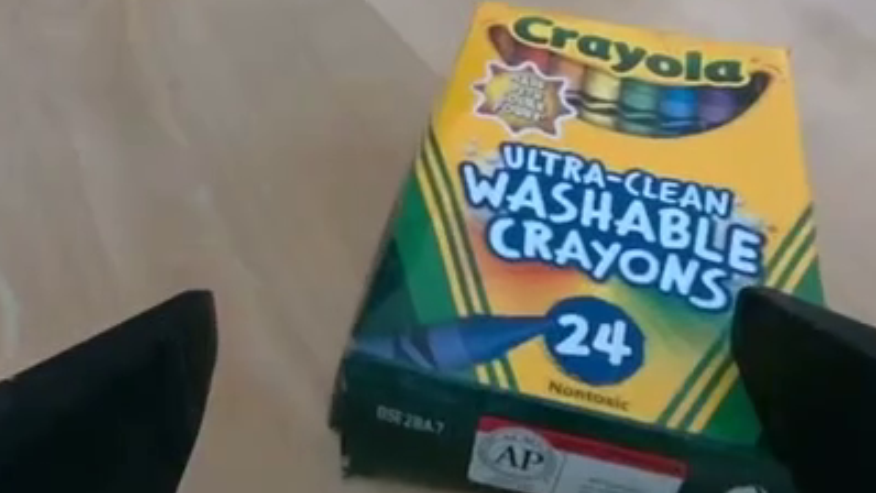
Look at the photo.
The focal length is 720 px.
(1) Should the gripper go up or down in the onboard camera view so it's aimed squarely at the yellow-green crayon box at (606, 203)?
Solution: Up
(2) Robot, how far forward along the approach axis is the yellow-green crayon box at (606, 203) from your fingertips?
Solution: ~0.021 m
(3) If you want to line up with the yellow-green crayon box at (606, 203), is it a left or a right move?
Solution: Right
